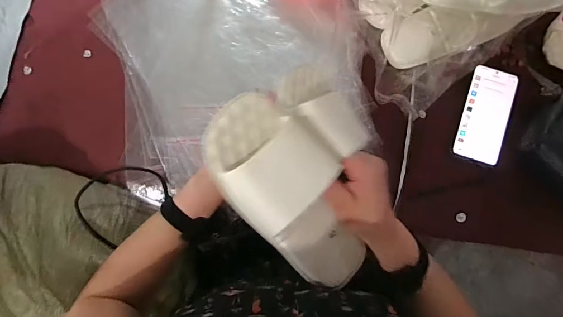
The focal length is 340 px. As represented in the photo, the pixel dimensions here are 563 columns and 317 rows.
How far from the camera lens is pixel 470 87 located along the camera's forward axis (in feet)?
1.855

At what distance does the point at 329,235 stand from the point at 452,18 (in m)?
0.434

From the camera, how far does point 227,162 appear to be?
330 mm

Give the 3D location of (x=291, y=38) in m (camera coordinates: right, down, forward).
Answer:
(0.018, -0.206, 0.580)

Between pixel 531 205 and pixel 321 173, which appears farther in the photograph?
pixel 531 205

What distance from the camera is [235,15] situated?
571 mm

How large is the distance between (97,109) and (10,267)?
0.270 meters

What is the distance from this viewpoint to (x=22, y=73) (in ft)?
1.902

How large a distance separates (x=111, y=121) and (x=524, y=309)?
1483mm

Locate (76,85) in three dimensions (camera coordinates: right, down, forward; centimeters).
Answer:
(-35.4, -12.7, 58.4)

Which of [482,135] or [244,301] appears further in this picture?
[482,135]

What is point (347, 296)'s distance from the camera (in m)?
0.342

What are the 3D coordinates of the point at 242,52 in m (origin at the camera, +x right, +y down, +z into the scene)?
(-0.067, -0.179, 0.571)

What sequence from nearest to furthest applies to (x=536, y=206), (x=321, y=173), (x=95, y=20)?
(x=321, y=173), (x=536, y=206), (x=95, y=20)

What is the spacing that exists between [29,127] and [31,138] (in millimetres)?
20

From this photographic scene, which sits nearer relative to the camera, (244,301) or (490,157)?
(244,301)

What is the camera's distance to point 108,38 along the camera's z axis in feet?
1.927

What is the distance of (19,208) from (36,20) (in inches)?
13.34

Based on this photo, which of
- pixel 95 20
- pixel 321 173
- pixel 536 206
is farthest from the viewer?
pixel 95 20

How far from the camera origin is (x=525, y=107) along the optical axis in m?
0.545

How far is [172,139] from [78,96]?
19.2 centimetres

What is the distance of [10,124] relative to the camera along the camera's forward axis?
575 mm

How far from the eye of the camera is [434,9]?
570 millimetres
